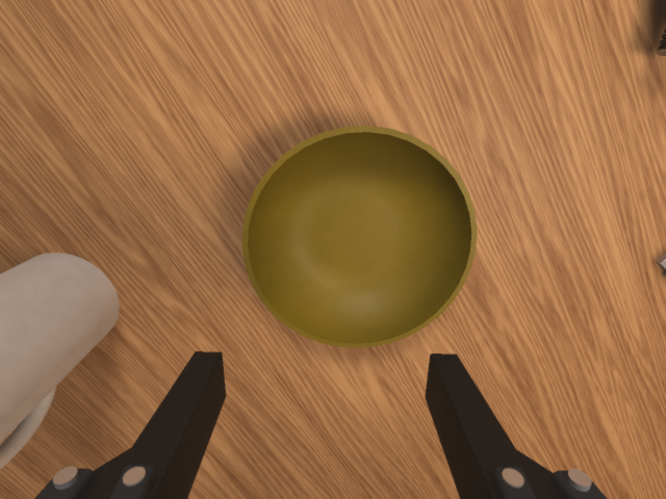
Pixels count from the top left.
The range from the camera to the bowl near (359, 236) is 23.0 cm.
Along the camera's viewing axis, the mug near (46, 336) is 18.4 cm out.
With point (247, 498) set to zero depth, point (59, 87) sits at -11.0 cm.
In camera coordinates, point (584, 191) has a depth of 22.8 cm.
